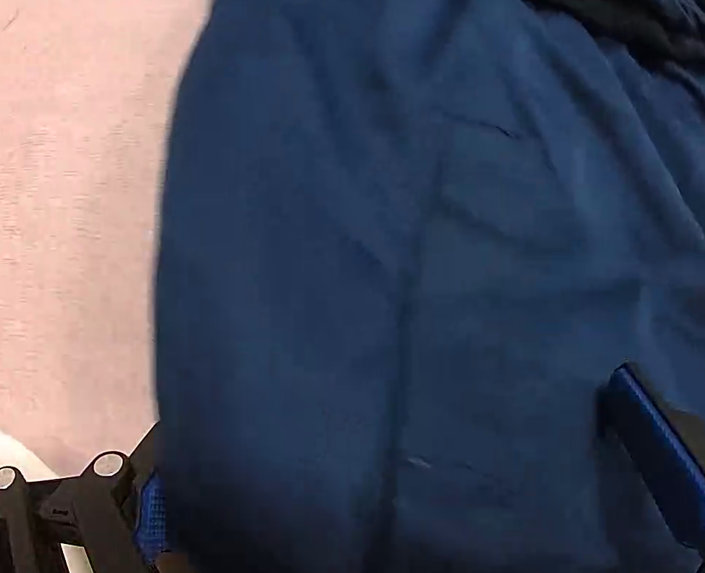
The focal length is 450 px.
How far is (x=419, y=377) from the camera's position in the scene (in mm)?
111

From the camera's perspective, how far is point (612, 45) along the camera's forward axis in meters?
0.210

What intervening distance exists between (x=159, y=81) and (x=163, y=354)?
0.118m

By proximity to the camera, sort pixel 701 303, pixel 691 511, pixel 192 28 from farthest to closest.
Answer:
pixel 192 28, pixel 701 303, pixel 691 511

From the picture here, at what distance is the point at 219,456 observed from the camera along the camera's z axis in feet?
0.297

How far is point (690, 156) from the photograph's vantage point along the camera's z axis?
0.609 feet

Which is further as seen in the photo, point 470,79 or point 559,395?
point 470,79

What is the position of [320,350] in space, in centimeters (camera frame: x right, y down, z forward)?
(-0.8, 1.5, 10.6)

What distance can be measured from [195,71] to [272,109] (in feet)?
0.117

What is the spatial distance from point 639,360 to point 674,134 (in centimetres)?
15.7

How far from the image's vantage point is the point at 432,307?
0.387ft

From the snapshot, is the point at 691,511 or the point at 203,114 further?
the point at 203,114

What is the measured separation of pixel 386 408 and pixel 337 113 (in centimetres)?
8.7

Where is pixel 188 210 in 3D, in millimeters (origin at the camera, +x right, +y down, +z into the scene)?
(-44, -19, 111)

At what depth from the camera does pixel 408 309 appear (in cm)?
11.6

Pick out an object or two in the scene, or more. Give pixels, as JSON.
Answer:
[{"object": "pink polka-dot cover", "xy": [11, 159]}]

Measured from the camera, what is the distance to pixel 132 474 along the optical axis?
0.265 feet

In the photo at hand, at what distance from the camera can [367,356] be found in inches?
4.30
